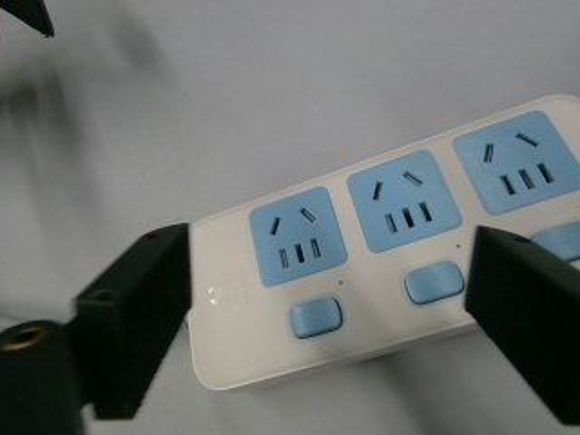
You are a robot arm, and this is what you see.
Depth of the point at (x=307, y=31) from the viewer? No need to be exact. 9 in
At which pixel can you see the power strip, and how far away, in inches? (x=414, y=225), 6 in
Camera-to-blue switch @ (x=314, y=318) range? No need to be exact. 5 in
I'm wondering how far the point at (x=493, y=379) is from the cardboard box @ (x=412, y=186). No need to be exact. Not in frame
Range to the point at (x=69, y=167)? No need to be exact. 10 in
